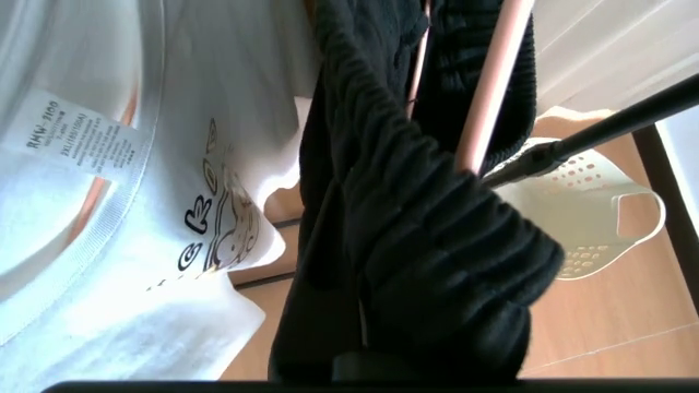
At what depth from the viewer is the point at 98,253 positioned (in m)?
0.20

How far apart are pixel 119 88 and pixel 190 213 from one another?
13.2 cm

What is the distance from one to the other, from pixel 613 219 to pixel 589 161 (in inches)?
7.05

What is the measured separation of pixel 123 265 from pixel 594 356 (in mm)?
1442

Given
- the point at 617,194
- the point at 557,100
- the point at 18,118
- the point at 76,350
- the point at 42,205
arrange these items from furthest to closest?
the point at 557,100 > the point at 617,194 > the point at 76,350 > the point at 42,205 > the point at 18,118

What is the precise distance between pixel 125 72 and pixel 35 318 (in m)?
0.13

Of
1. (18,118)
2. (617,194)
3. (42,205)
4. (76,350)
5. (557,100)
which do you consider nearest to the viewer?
(18,118)

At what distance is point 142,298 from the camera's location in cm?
27.3

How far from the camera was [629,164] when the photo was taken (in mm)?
1400

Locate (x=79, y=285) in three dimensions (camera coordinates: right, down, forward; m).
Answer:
(-0.147, 0.050, 0.191)

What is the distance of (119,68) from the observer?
172 mm

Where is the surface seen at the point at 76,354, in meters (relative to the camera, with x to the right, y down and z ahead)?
(-0.178, 0.105, 0.228)

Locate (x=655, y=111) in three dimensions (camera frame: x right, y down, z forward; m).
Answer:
(0.224, -0.060, 0.258)

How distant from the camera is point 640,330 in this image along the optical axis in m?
1.21

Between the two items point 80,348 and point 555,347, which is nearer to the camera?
point 80,348

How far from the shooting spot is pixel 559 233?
3.708 feet

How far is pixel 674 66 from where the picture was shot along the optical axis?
1038 mm

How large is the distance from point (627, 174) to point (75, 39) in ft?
5.65

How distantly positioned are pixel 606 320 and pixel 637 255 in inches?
10.85

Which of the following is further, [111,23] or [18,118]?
[111,23]

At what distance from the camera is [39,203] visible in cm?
15.0

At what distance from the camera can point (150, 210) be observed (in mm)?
232
